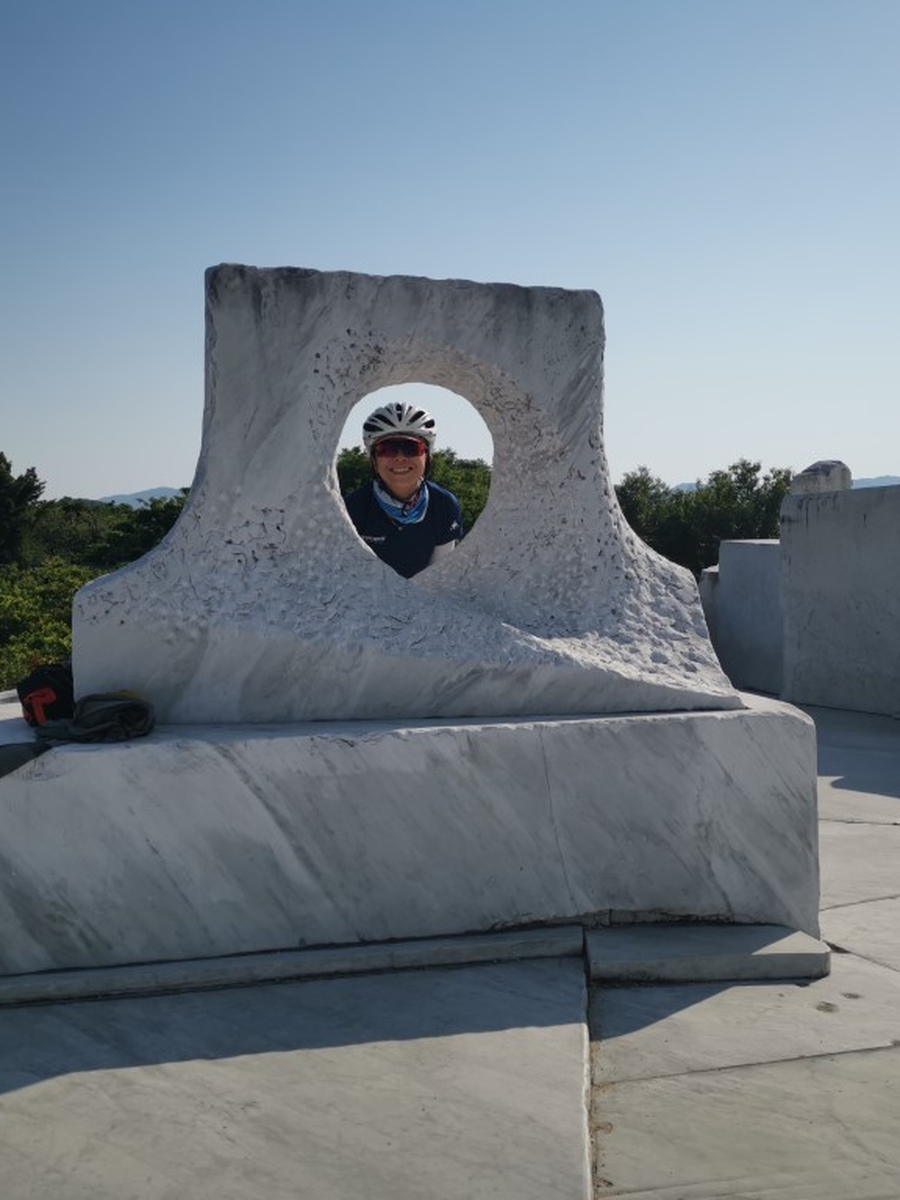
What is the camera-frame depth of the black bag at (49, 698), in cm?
334.4
